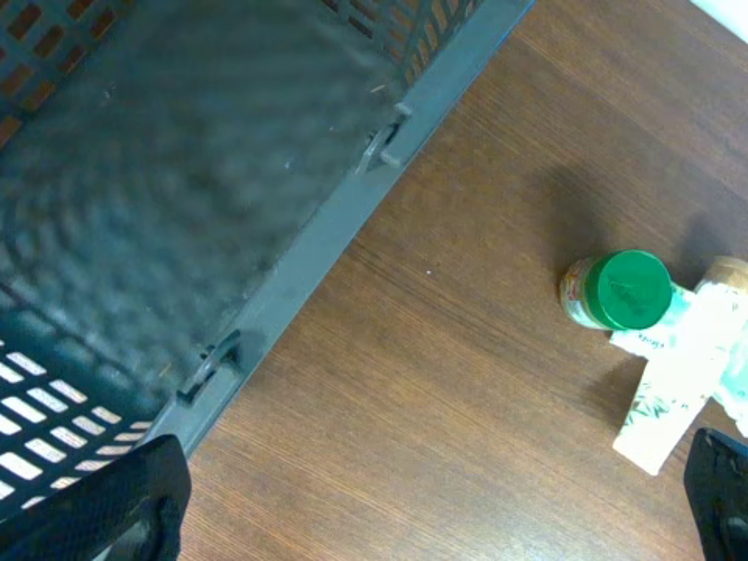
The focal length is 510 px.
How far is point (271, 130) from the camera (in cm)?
42.2
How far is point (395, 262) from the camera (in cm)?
46.0
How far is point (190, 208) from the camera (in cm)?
40.9
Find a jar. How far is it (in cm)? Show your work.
Position in the image: (617, 289)
Opposite edges: (560, 289), (672, 289)
Size in the image = 672 − 560 = 112 px
Physical size ≈ 9.5 cm
Depth = focal length × physical size / size in the image = 510 × 9.5 / 112 = 43.3 cm
